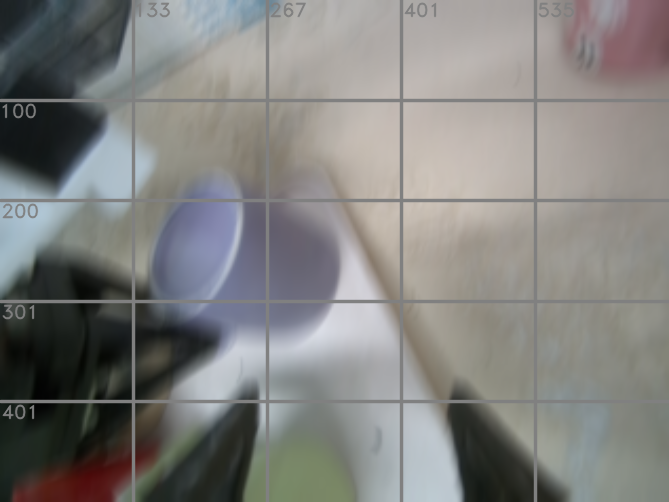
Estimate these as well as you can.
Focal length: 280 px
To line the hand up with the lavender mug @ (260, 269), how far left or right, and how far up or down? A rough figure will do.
left by 0.05 m and up by 0.01 m
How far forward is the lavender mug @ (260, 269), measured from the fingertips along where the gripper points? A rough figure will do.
0.06 m
